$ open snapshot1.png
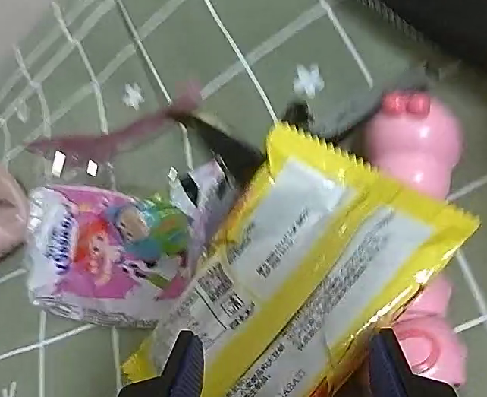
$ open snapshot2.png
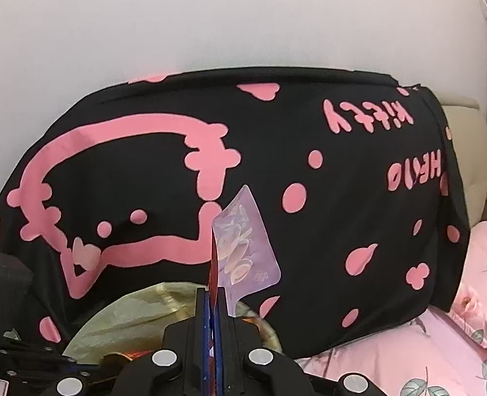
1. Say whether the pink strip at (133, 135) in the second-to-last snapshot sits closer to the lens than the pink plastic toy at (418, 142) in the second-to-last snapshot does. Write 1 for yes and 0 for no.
0
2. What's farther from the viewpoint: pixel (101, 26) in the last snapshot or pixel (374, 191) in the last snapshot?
pixel (374, 191) in the last snapshot
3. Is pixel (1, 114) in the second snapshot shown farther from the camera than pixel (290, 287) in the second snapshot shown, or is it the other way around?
pixel (290, 287) in the second snapshot shown
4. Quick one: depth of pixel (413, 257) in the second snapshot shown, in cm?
67.4 cm
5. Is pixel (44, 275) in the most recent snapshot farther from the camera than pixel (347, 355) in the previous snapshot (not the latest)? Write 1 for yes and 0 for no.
1
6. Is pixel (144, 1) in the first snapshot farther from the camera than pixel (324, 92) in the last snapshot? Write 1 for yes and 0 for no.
0
